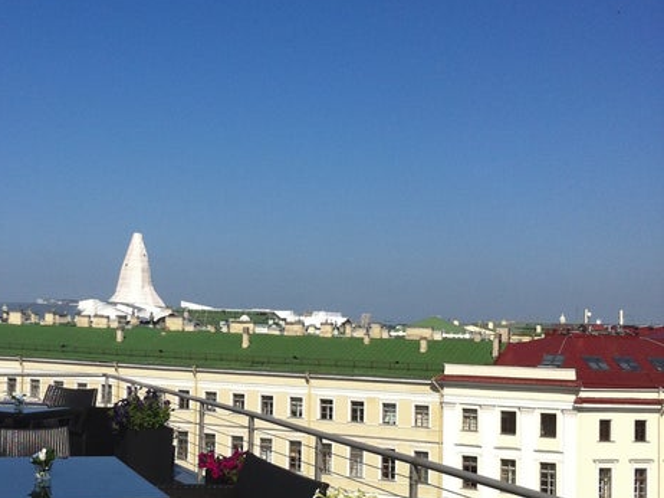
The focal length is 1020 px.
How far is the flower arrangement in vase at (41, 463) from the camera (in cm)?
463.3
